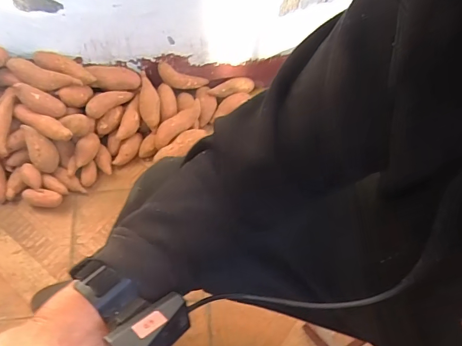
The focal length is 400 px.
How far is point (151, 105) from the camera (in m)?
1.01
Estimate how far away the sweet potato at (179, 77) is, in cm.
109.5
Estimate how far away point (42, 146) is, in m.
0.96
